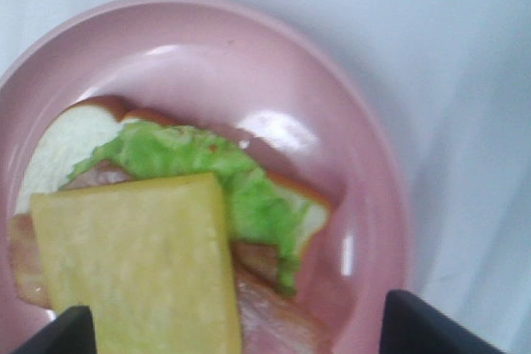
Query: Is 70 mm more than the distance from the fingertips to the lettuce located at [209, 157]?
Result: no
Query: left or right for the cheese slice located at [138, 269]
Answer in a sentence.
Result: I'd say left.
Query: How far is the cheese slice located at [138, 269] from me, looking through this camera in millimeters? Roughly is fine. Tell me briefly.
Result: Roughly 198 mm.
